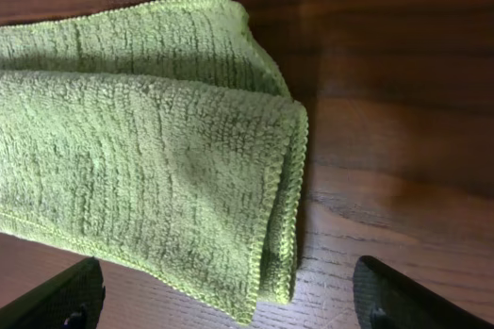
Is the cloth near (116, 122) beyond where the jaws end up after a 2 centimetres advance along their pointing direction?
yes
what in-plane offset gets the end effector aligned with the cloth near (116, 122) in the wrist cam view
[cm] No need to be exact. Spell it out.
left: four centimetres; up: four centimetres
